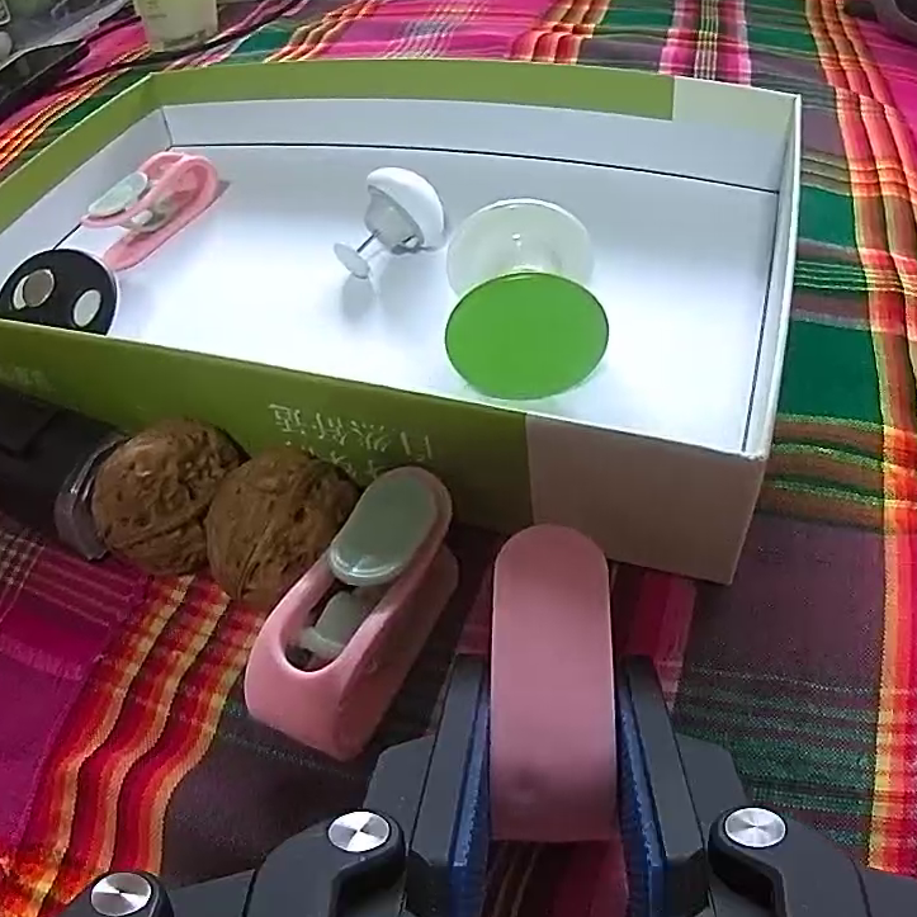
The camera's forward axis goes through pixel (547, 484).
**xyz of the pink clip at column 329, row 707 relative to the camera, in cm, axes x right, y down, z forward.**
(-3.2, 3.3, 11.0)

